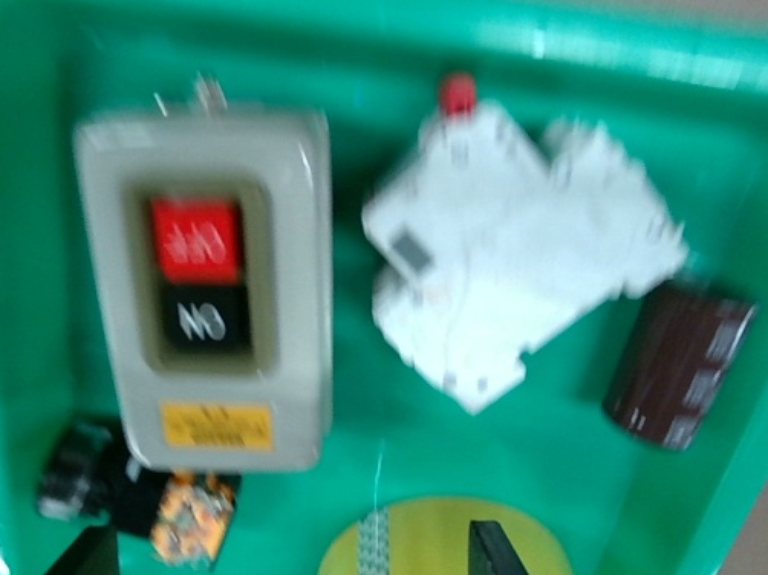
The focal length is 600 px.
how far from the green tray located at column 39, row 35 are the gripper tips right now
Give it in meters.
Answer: 0.155 meters.
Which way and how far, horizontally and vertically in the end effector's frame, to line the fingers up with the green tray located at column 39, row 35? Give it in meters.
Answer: 0.071 meters left / 0.138 meters up.
